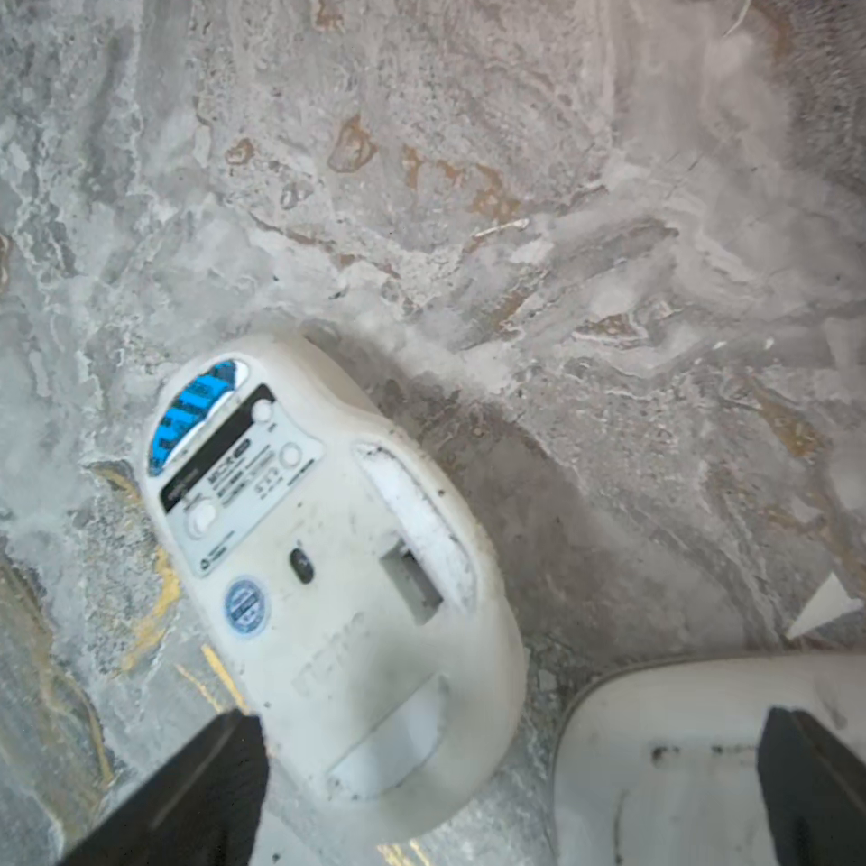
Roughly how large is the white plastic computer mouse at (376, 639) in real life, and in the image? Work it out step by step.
Actual span ≈ 10.4 cm
Endpoints: (218, 351), (466, 801)
Apparent span = √((466 - 218)² + (801 - 351)²) = 514 px
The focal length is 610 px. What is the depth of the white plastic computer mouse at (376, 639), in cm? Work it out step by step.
Depth = focal length · actual span / apparent span = 610 · 10.4 / 514 = 12.3 cm
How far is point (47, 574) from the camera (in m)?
0.16
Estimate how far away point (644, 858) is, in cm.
11.7
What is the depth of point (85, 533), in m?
0.17
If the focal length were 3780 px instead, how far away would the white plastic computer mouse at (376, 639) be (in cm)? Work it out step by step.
Depth = focal length · actual span / apparent span = 3780 · 10.4 / 514 = 76.5 cm
